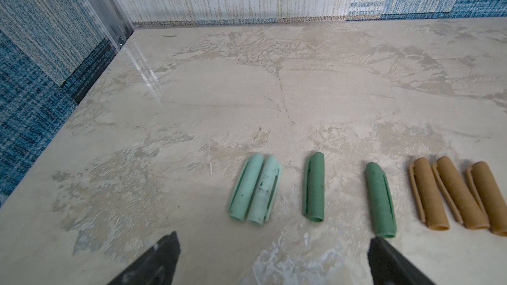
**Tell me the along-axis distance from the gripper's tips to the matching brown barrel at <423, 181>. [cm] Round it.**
Approx. 7 centimetres.

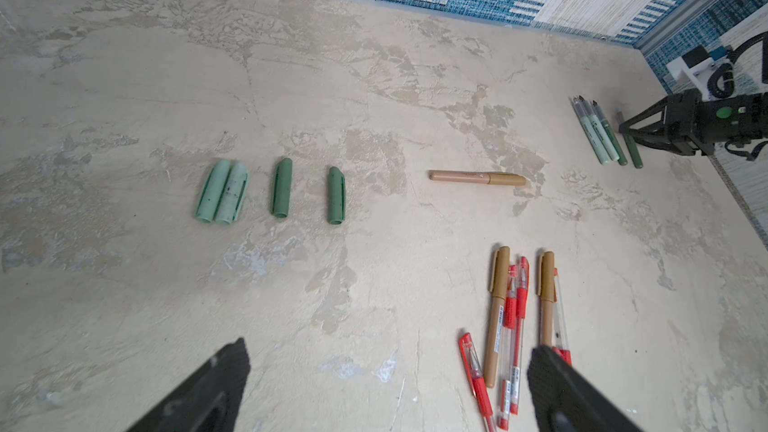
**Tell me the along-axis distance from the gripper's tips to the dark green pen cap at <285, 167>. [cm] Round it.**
Approx. 22 centimetres.

